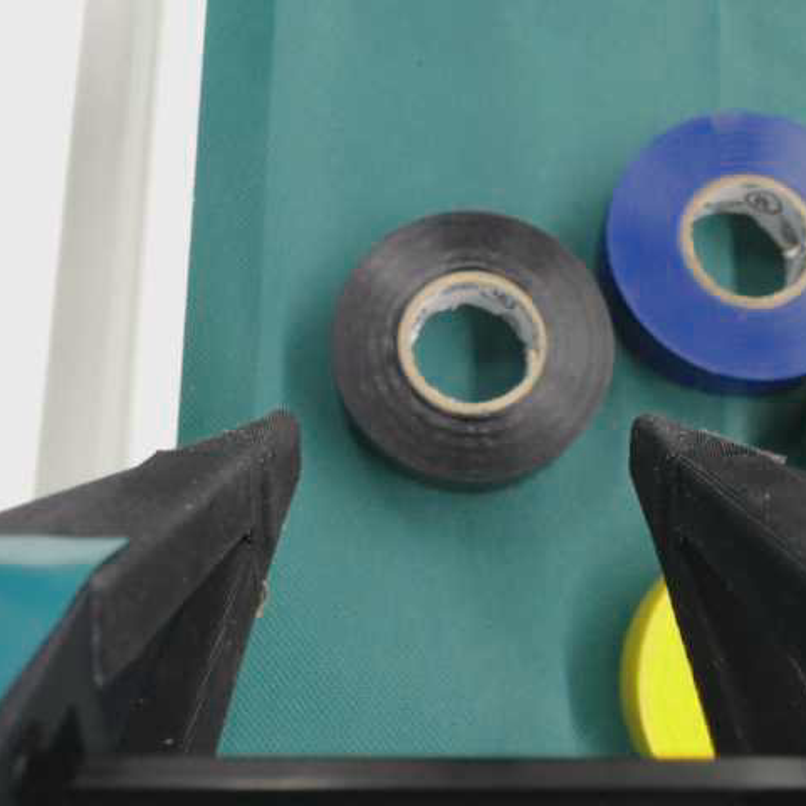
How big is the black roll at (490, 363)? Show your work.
True span ≈ 6.8 cm
Endpoints: (365, 259), (576, 434)
Apparent span = √((576 - 365)² + (434 - 259)²) = 274 px
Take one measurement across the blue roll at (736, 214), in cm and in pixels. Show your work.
True span ≈ 7.4 cm
Endpoints: (699, 119), (799, 377)
Apparent span = √((799 - 699)² + (377 - 119)²) = 277 px
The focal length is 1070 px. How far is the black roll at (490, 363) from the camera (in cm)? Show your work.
Depth = focal length · true span / apparent span = 1070 · 6.8 / 274 = 26.6 cm
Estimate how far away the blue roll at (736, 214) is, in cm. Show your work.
Depth = focal length · true span / apparent span = 1070 · 7.4 / 277 = 28.6 cm
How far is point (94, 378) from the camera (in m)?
0.268
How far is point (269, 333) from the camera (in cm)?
27.9
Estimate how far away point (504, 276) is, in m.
0.270
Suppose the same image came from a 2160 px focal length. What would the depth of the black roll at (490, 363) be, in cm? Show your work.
Depth = focal length · true span / apparent span = 2160 · 6.8 / 274 = 53.6 cm
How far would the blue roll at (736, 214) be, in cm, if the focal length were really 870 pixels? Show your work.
Depth = focal length · true span / apparent span = 870 · 7.4 / 277 = 23.2 cm
